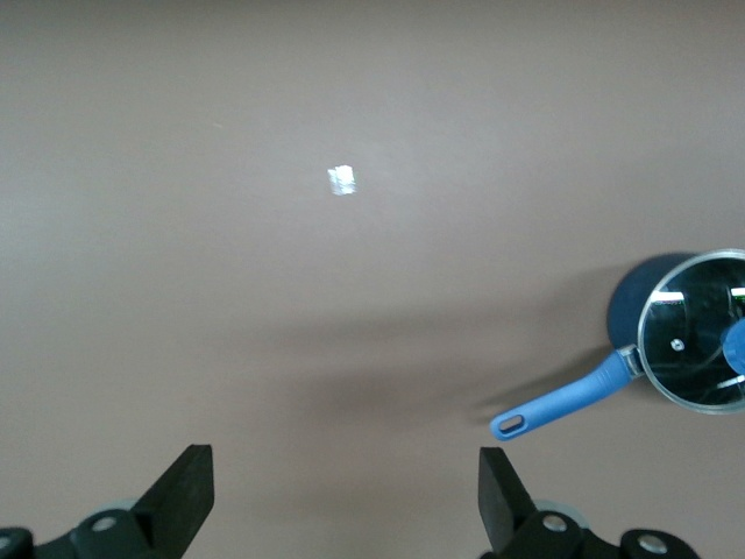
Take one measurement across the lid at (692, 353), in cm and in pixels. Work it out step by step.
True size ≈ 15.8 cm
Edges: (692, 259), (692, 407)
Apparent size = 407 − 259 = 148 px
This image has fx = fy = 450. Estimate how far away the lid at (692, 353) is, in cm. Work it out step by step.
Distance = focal length × true size ÷ apparent size = 450 × 15.8 ÷ 148 = 48.0 cm
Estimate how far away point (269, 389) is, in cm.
56.9
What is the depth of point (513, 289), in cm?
54.5
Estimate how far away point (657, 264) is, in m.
0.49
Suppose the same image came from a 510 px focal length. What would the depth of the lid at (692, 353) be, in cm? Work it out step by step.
Distance = focal length × true size ÷ apparent size = 510 × 15.8 ÷ 148 = 54.4 cm
